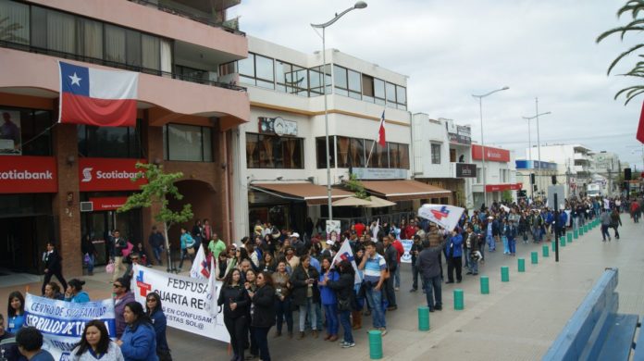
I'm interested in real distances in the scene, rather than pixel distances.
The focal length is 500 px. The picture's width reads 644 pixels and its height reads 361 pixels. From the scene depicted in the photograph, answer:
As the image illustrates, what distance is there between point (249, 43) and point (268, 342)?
19537 mm

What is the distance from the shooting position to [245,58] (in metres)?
24.7

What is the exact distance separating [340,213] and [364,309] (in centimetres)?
1933

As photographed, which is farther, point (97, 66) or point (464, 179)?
point (464, 179)

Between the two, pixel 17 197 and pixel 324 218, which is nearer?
pixel 17 197

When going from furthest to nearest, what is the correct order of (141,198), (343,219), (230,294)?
1. (343,219)
2. (141,198)
3. (230,294)

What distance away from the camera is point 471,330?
9711 millimetres

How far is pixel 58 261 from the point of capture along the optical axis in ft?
44.7

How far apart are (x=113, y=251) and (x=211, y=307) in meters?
10.3

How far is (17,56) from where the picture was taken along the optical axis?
14953 mm

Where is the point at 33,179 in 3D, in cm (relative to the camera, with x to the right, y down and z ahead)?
(-958, -5, 1667)

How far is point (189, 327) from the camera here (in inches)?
379

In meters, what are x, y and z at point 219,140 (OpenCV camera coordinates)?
(-4.79, -1.89, 23.52)

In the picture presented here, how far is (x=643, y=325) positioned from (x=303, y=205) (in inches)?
1022

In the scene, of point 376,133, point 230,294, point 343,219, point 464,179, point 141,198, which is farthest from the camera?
point 464,179

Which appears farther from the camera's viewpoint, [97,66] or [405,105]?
[405,105]

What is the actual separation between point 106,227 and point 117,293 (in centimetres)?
1291

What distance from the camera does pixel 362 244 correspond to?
13125mm

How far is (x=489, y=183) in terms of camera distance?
53.8 m

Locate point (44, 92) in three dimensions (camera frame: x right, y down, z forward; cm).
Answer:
(-892, -284, 1614)

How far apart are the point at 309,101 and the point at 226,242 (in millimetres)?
10152

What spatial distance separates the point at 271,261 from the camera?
10.8 metres

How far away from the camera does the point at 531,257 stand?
1866 cm
